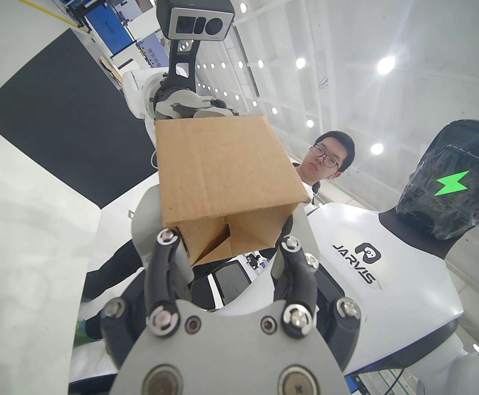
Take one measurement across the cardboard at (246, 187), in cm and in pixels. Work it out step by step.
Actual size ≈ 7.3 cm
Endpoints: (160, 194), (302, 183)
Size in the image = √((302 − 160)² + (194 − 183)²) = 142 px
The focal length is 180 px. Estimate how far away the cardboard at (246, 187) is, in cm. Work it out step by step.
Depth = focal length × actual size ÷ size in the image = 180 × 7.3 ÷ 142 = 9.3 cm
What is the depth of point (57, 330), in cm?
30.1
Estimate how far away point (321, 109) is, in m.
4.07
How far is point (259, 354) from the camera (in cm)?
5.0
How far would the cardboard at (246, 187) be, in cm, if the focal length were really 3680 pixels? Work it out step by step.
Depth = focal length × actual size ÷ size in the image = 3680 × 7.3 ÷ 142 = 189.2 cm
